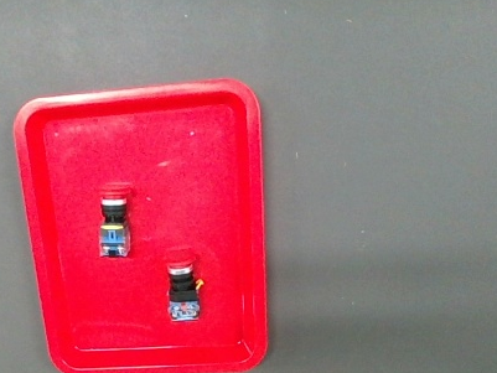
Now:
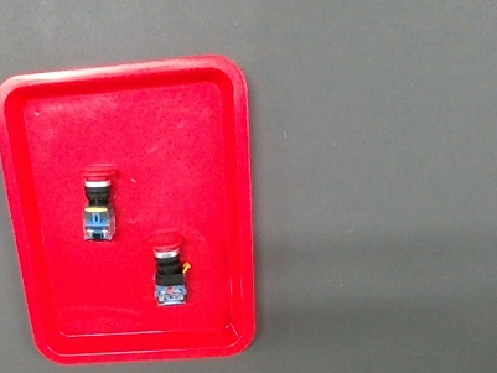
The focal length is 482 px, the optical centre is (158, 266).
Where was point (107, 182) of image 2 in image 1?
[123, 201]
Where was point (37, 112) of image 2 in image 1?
[56, 132]
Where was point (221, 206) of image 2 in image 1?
[234, 224]
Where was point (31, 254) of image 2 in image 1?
[48, 270]
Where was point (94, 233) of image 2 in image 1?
[110, 250]
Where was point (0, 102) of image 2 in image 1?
[21, 123]
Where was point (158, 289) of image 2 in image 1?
[171, 305]
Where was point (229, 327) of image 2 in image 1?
[241, 343]
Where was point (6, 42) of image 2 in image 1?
[28, 66]
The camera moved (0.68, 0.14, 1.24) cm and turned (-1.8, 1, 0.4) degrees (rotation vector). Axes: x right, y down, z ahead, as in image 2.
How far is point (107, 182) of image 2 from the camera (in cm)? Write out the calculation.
Same point in image 1: (123, 201)
Lens distortion: small
With the camera's turn undone = (123, 201) rotated by (1.8, -1, -0.4) degrees = (114, 186)
Shift in x = 114 - 107 = 7 px, too small to triangulate
Estimated depth: about 51.6 cm
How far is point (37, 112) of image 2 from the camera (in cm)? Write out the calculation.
Same point in image 1: (56, 132)
Lens distortion: small
With the camera's turn undone = (56, 132) rotated by (1.8, -1, -0.4) degrees = (45, 116)
Shift in x = 45 - 37 = 8 px, too small to triangulate
Estimated depth: about 52.3 cm
